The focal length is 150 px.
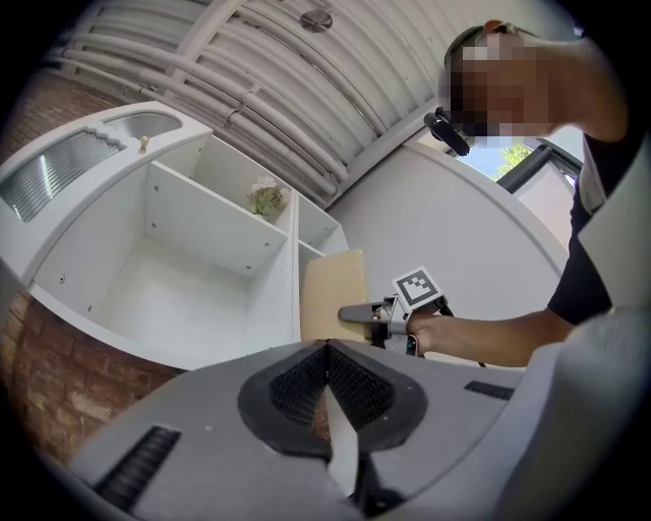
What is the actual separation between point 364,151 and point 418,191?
874mm

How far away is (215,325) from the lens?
364mm

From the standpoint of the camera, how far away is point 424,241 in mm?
802

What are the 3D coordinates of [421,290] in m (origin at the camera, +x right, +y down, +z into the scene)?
(0.158, 0.051, 0.230)

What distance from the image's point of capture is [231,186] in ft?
1.842

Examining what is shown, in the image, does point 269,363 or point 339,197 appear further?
point 339,197

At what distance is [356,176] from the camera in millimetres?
1441

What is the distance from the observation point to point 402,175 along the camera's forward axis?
1.118 m

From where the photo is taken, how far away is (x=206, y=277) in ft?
1.359

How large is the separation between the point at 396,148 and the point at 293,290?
1.724 m

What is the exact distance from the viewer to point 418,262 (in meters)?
0.785

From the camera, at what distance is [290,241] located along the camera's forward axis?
41.0cm

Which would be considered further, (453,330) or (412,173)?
(412,173)

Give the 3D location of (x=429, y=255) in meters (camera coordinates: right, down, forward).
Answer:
(0.565, -0.023, 0.750)

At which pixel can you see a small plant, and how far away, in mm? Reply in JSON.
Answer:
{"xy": [268, 196], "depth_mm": 506}

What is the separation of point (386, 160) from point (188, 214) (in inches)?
66.31

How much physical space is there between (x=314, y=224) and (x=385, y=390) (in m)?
0.768

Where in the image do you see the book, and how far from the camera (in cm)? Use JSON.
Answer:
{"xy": [333, 289], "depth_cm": 35.3}

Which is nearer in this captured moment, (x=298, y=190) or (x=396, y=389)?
(x=396, y=389)
